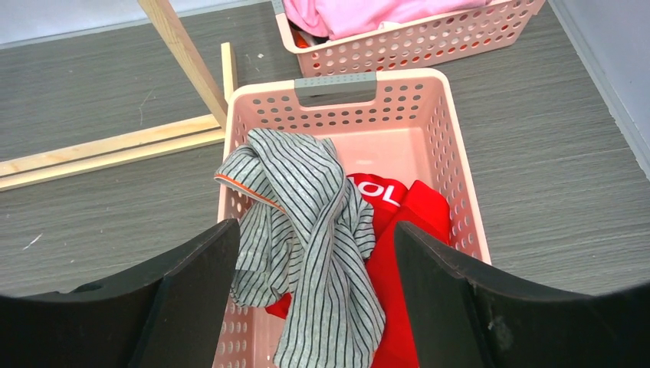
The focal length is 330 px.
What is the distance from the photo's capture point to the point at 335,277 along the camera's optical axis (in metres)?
0.240

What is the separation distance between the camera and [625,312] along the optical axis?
0.135 feet

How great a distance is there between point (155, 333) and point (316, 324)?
172 millimetres

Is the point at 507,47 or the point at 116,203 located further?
the point at 507,47

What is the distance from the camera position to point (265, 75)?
440 mm

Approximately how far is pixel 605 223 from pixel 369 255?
251mm

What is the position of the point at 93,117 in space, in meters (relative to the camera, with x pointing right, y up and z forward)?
(-0.308, 0.095, 0.444)

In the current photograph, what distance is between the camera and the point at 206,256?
4.30 inches

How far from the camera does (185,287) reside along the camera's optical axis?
93mm

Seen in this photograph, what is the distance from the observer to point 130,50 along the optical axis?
19.12 inches

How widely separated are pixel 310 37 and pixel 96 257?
35.9 cm

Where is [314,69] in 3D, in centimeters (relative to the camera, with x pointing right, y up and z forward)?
(-0.7, 13.2, 36.9)

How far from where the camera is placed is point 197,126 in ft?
1.194

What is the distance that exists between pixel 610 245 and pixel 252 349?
1.167 feet

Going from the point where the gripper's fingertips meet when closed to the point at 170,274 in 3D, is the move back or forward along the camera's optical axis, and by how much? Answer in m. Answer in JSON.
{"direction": "back", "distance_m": 0.064}

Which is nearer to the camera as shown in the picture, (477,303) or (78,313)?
(78,313)

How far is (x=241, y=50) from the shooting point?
1.517ft

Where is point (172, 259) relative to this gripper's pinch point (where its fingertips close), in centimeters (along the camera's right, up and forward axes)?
(-4.1, -0.3, -5.2)

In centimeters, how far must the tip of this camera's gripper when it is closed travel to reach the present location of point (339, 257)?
11.4

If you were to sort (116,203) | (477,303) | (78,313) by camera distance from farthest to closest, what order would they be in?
(116,203) → (477,303) → (78,313)

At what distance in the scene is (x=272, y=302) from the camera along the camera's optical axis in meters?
0.281

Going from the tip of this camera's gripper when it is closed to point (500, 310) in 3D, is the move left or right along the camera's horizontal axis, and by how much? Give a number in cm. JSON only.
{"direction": "right", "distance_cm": 3.8}

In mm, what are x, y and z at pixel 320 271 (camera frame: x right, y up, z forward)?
(0, -57, 230)

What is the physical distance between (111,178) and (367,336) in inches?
13.96

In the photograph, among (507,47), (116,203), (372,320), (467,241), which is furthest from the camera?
(507,47)

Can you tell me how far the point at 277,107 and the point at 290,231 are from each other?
133 mm

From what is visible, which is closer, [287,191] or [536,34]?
[287,191]
